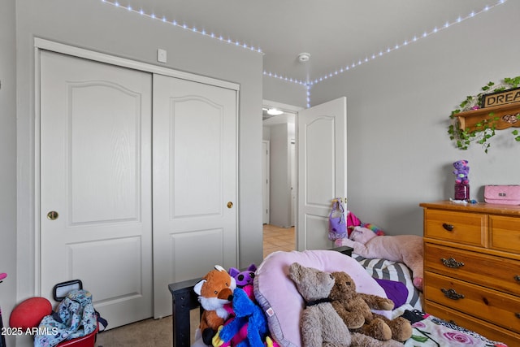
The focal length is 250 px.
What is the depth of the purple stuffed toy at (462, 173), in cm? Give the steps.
Edge pixels: (461, 159), (461, 183)
Real size ≈ 18.6 cm
Size in the image = 183 - 159 = 24 px
Depth = focal length * real size / size in the image = 250 * 18.6 / 24 = 193.8 cm
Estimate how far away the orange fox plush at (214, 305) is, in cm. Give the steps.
Edge pixels: (213, 268), (211, 346)
Real size ≈ 31.7 cm
Size in the image = sqrt((213 - 211)^2 + (346 - 268)^2) = 78 px
Depth = focal length * real size / size in the image = 250 * 31.7 / 78 = 101.6 cm
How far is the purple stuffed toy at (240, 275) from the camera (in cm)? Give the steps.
Edge pixels: (228, 270), (256, 270)
Real size ≈ 13.5 cm
Size in the image = 256 - 228 = 28 px
Depth = focal length * real size / size in the image = 250 * 13.5 / 28 = 120.5 cm
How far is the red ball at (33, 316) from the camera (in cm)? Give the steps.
Edge pixels: (9, 319), (52, 306)
Real size ≈ 26.8 cm
Size in the image = sqrt((52 - 9)^2 + (319 - 306)^2) = 45 px
Depth = focal length * real size / size in the image = 250 * 26.8 / 45 = 148.9 cm
